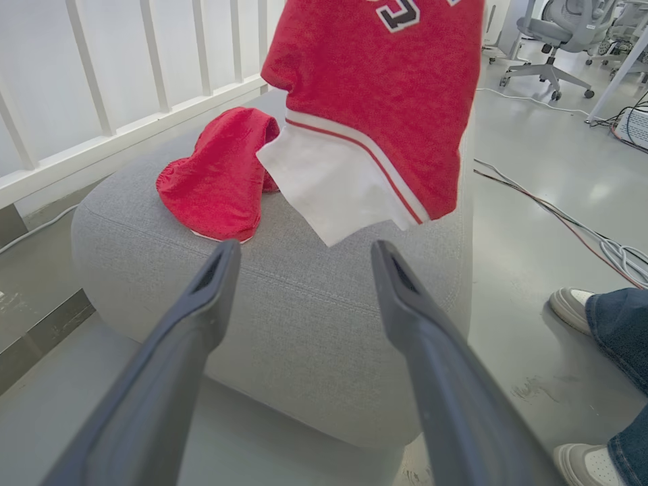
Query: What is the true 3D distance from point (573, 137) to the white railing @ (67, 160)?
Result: 94 inches
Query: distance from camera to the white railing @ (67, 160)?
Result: 25 inches
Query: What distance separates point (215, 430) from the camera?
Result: 20 inches
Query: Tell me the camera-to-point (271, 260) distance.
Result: 14 inches
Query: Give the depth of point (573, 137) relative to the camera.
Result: 76 inches
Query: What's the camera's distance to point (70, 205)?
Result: 32 inches
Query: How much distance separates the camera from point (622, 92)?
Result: 98 inches
